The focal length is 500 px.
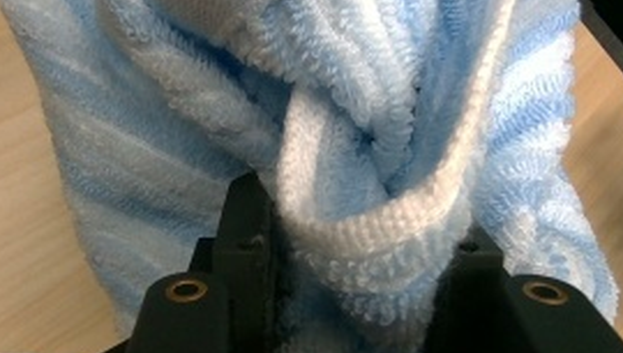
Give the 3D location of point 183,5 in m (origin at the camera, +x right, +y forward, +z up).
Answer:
(-0.022, 0.083, 0.029)

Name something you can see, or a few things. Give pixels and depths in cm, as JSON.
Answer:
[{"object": "towel", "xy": [321, 134], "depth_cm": 8.3}]

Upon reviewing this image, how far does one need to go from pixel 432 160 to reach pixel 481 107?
1.1 centimetres

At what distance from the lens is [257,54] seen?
0.08 meters

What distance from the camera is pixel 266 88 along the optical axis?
9.0 cm

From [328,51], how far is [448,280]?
4.0 cm

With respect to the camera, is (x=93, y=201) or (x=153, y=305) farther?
(x=93, y=201)

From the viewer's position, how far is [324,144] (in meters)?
0.08

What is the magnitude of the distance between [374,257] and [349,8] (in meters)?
0.04

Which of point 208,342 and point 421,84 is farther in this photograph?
point 421,84

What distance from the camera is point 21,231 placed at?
8.59 inches

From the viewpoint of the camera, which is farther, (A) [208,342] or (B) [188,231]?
(B) [188,231]

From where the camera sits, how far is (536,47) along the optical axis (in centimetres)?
9.6

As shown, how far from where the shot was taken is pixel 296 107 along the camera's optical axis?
8.3 cm

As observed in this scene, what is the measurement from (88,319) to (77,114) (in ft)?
0.49

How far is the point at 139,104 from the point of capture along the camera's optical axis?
0.330ft

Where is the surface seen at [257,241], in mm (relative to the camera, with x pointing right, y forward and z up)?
(-9, 79, -10)

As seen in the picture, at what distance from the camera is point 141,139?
0.10 meters
